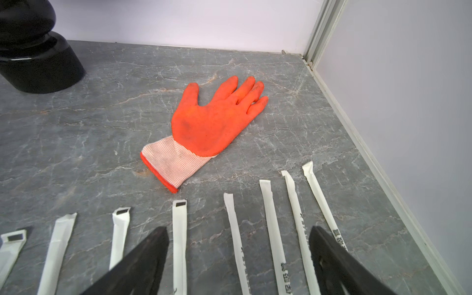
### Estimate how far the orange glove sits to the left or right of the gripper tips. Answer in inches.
Left 1.7 inches

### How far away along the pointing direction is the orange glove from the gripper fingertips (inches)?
Roughly 6.1 inches

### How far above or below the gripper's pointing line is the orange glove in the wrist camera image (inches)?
Up 0.1 inches

